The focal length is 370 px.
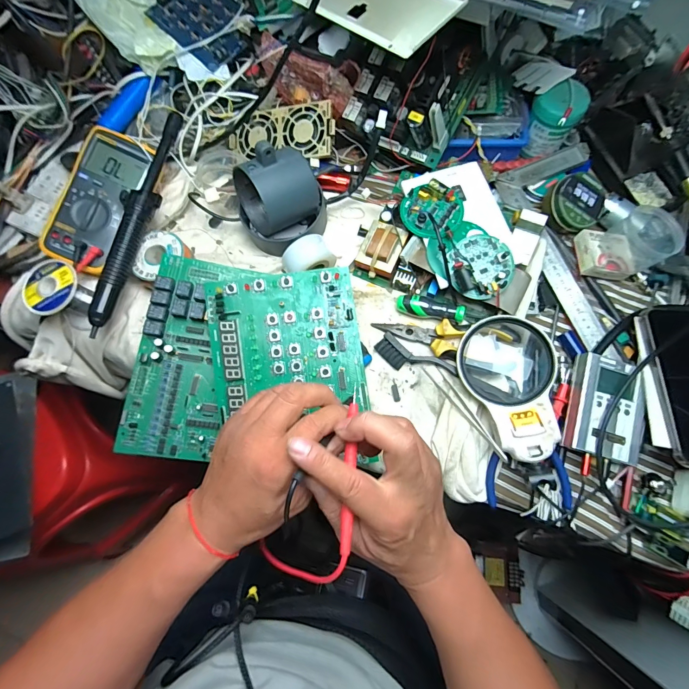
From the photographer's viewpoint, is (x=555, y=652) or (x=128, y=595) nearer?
(x=128, y=595)

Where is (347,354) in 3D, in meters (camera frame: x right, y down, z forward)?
(0.003, 0.010, 0.408)

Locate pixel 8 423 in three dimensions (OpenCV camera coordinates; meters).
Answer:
(-0.543, 0.127, 0.599)

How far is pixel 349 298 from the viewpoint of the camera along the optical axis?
1.367 feet

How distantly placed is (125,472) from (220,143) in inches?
24.76

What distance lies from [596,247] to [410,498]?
386 millimetres

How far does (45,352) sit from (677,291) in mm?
761

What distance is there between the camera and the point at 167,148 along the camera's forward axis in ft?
1.57

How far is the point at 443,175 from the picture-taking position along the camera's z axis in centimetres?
44.4

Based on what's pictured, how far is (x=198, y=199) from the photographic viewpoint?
49.3cm

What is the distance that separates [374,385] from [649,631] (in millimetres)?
637

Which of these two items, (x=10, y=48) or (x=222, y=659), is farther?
(x=10, y=48)

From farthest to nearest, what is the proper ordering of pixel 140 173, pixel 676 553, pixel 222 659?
pixel 140 173 → pixel 676 553 → pixel 222 659

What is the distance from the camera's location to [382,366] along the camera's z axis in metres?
0.43

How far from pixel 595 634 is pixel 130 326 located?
95.7 cm

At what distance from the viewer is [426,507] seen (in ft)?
0.87

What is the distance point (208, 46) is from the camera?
48.6cm

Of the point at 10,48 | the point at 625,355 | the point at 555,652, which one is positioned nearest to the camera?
the point at 625,355

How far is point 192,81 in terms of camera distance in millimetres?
487

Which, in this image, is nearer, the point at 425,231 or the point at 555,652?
the point at 425,231

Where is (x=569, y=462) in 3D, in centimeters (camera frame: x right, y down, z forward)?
(24.4, 12.8, 40.3)

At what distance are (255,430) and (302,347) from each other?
14.8cm

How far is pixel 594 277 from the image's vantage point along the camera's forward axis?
450mm
